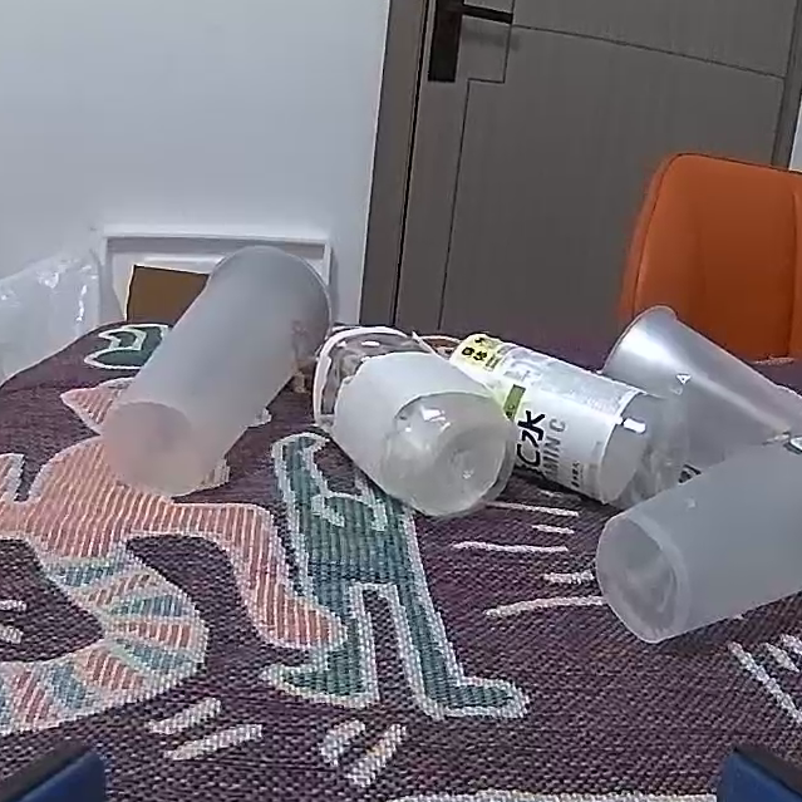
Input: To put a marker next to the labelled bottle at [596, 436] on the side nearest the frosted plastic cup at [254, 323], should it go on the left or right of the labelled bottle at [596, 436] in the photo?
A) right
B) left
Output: B
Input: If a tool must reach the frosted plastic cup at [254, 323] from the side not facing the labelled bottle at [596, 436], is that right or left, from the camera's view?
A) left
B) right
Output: A
